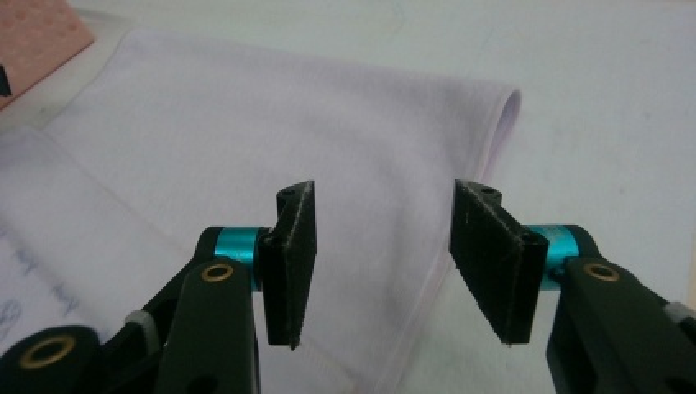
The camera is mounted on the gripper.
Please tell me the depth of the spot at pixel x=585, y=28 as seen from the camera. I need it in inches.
I'd say 9.4 in.

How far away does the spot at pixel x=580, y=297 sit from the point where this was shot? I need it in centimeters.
Approximately 6.3 cm.

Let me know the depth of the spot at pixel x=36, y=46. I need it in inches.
Estimated at 14.5 in.

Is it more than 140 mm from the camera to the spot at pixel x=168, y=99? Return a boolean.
true

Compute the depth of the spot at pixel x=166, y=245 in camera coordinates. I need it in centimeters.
Looks like 21.2 cm.

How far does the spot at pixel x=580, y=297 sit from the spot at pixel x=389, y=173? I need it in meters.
Estimated: 0.147 m.

